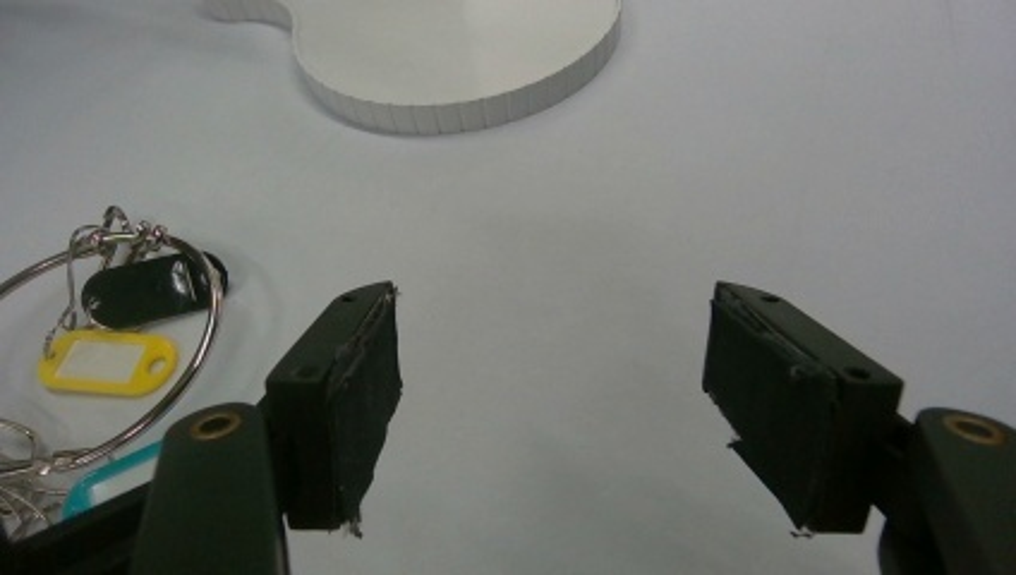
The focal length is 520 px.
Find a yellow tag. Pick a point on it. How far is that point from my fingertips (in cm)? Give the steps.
Where the fingertips would meet: at (548, 317), depth: about 11.2 cm
Yellow tag: at (104, 362), depth: about 17.9 cm
Forward = object depth - fingertip depth = 17.9 - 11.2 = 6.7 cm
Right of the fingertips: about -14.8 cm
Down from the fingertips: about 2.0 cm
Distance = sqrt(forward^2 + right^2 + down^2) = sqrt(6.7^2 + (-14.8)^2 + 2.0^2) = 16.4 cm
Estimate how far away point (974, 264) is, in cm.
17.3
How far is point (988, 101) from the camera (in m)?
0.213
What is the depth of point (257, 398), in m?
0.170
